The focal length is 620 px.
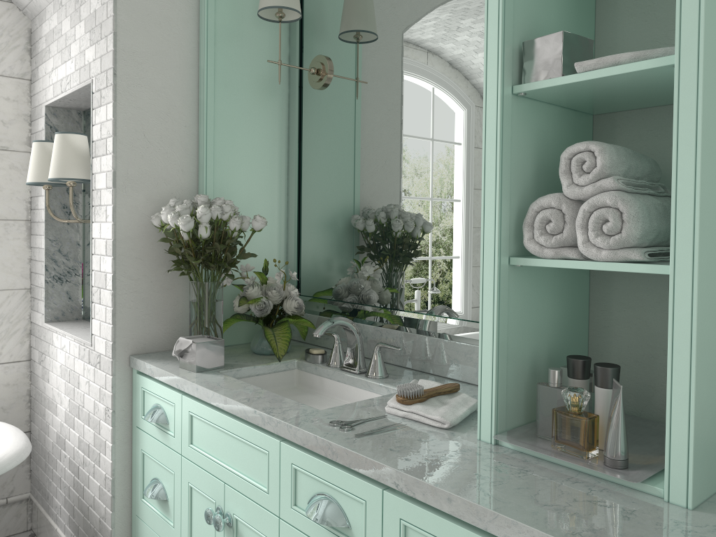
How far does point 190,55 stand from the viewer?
261cm

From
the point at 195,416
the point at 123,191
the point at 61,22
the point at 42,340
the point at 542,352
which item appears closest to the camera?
the point at 542,352

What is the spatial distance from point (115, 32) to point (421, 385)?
1772 mm

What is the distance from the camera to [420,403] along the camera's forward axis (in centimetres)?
174

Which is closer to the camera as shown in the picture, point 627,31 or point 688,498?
point 688,498

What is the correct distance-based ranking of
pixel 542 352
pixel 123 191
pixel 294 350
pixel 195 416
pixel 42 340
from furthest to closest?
pixel 42 340 > pixel 294 350 > pixel 123 191 > pixel 195 416 > pixel 542 352

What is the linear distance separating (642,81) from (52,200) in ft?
9.18

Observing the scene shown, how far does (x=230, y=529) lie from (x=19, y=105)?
2.53m

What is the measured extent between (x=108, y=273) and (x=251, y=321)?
1.95 feet

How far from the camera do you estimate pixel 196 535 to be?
2.07 m

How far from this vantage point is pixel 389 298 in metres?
2.39

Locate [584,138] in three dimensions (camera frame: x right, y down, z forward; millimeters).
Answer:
(633, -290, 1734)

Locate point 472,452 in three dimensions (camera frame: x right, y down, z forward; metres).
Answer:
(0.27, 0.49, 1.44)

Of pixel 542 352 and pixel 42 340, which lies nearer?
pixel 542 352

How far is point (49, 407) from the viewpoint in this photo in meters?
3.07

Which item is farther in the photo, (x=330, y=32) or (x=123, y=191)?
(x=330, y=32)

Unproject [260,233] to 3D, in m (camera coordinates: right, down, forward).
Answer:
(-0.44, -0.04, 2.79)

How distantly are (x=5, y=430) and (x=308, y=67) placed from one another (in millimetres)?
2075

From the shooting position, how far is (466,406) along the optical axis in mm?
1711

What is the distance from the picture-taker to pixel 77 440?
2740mm

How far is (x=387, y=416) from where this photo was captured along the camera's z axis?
1712mm

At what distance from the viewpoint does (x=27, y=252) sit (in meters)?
3.31

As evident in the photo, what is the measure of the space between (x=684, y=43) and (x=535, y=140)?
0.46 m
